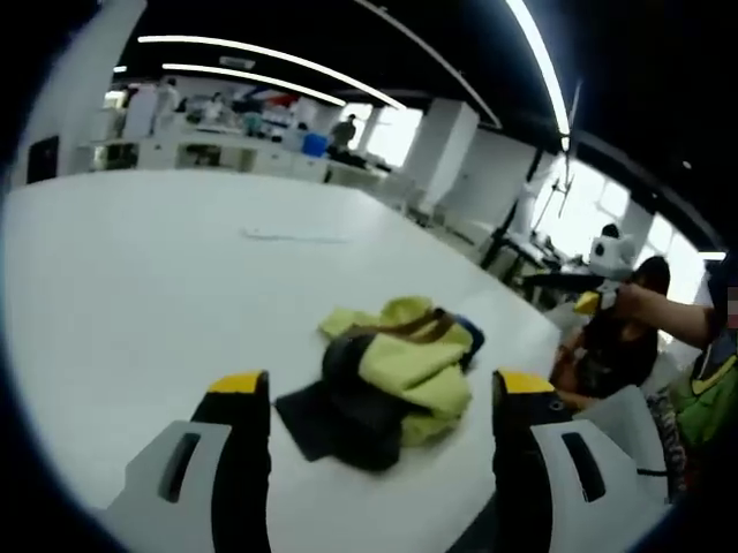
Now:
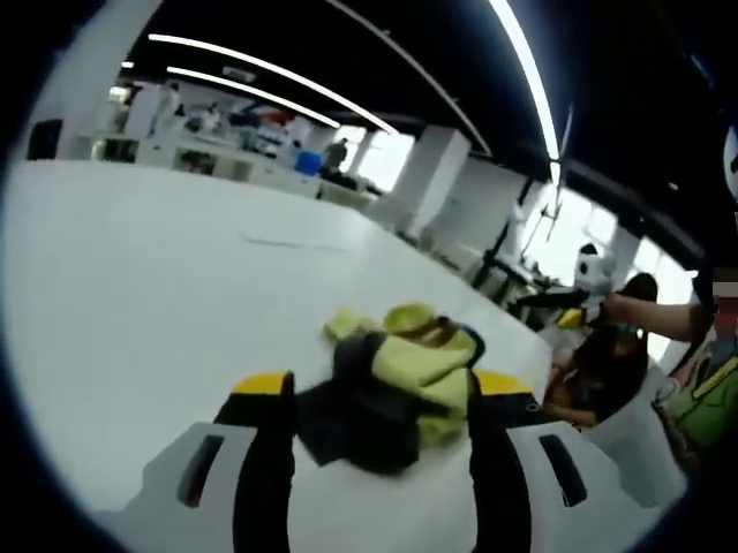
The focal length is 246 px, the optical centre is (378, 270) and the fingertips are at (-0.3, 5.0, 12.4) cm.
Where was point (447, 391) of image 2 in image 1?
[432, 393]
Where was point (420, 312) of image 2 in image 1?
[417, 305]
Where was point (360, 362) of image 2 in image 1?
[344, 365]
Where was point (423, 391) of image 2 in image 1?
[406, 393]
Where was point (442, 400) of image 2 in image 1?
[424, 402]
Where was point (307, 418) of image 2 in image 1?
[295, 416]
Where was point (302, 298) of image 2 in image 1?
[300, 295]
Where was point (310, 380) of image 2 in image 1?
[303, 379]
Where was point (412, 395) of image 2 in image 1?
[395, 398]
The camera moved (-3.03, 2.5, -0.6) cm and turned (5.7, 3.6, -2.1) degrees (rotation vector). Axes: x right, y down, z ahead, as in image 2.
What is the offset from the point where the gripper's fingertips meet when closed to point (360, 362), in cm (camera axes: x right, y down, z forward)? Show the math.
In image 1: (344, 365)
Lens distortion: small
Corrected for the turn = (344, 365) rotated by (-5.7, -3.6, 2.1) degrees = (322, 394)
Parallax in x = 322 − 360 = -38 px
Pixels from centre = 322 − 378 = -56 px
Depth = (focal length × move right − pixels from centre × move ahead) ÷ parallax = (246 × (-3.03) − (-56) × (-0.6)) ÷ (-38) = (-745.38 − 33.6) ÷ (-38) = -778.98 ÷ (-38) = 20.5 cm
Right of the camera ≈ -1.6 cm
Down from the camera ≈ 8.1 cm
From the fingertips = (right, down, depth) − fingertips = (-1.6, 8.1, 20.5) − (-0.3, 5.0, 12.4) = (-1.3, 3.1, 8.1) cm
Would closing now pinch that exact spot? no
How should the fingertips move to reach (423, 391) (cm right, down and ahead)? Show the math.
In image 1: (406, 393)
Lens distortion: small
Corrected for the turn = (406, 393) rotated by (-5.7, -3.6, 2.1) degrees = (386, 425)
Parallax in x = 386 − 423 = -37 px
Pixels from centre = 386 − 378 = 8 px
Depth = (focal length × move right − pixels from centre × move ahead) ÷ parallax = (246 × (-3.03) − 8 × (-0.6)) ÷ (-37) = (-745.38 − (-4.8)) ÷ (-37) = -740.58 ÷ (-37) = 20.0 cm
Right of the camera ≈ 4.1 cm
Down from the camera ≈ 10.9 cm
From the fingertips = (right, down, depth) − fingertips = (4.1, 10.9, 20.0) − (-0.3, 5.0, 12.4) = (4.4, 5.9, 7.6) cm
Would closing now pinch that exact spot? no
